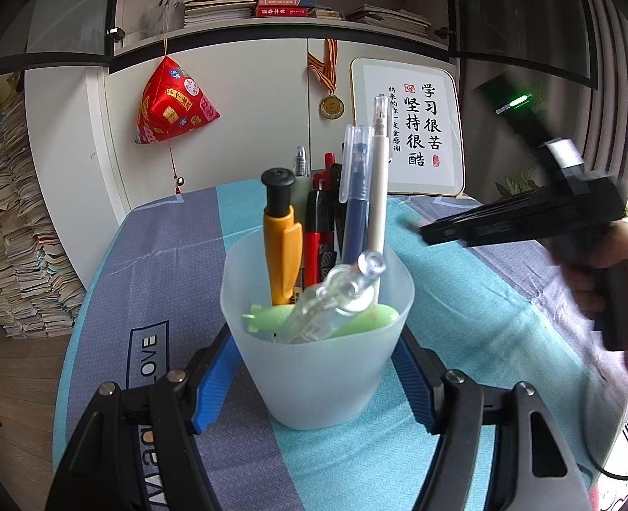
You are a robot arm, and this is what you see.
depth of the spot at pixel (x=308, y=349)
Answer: around 3.0in
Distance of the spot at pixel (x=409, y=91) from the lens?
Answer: around 13.6in
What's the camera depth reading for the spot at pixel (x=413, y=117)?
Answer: around 14.0in
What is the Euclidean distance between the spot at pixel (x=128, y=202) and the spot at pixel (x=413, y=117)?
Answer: around 27.4in
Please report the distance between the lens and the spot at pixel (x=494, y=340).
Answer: around 6.3in
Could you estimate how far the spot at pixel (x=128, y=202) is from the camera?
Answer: around 22.0in
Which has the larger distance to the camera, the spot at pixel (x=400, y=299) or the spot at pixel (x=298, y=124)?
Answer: the spot at pixel (x=298, y=124)
